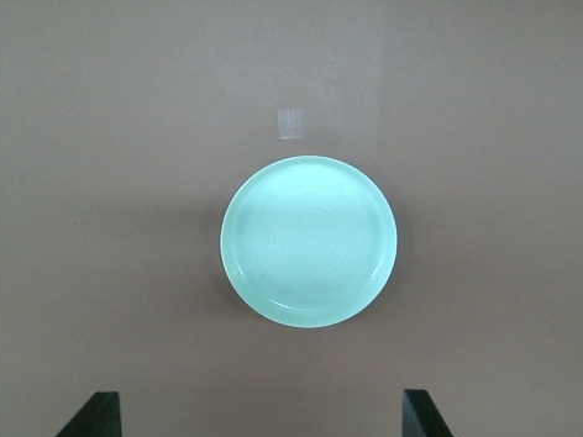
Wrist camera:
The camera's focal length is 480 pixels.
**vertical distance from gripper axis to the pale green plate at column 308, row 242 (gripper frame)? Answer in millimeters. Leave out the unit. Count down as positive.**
-7

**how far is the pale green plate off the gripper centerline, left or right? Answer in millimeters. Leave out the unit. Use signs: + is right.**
+27

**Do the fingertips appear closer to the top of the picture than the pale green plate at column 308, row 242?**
no

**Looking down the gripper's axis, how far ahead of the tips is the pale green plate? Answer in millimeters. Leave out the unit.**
356

